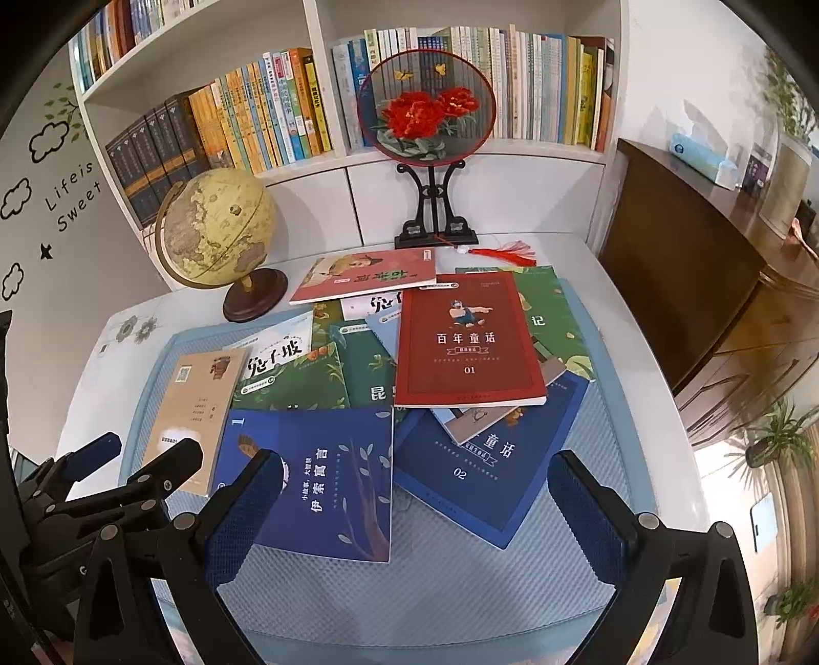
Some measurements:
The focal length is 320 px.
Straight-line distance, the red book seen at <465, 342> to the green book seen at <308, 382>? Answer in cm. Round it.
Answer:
20
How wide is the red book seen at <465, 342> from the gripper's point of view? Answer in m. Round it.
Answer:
0.16
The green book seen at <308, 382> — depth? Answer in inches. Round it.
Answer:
15
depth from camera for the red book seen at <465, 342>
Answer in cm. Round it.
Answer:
38
